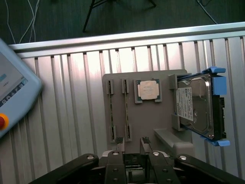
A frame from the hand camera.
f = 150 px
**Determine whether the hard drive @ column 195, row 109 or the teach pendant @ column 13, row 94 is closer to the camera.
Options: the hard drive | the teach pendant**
the hard drive

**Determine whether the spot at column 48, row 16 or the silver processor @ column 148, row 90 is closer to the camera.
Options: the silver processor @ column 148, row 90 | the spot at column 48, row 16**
the silver processor @ column 148, row 90

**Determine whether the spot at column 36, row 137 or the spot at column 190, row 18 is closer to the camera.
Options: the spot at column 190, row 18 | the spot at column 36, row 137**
the spot at column 36, row 137

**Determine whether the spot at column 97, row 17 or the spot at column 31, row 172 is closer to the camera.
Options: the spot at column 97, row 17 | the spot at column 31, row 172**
the spot at column 31, row 172

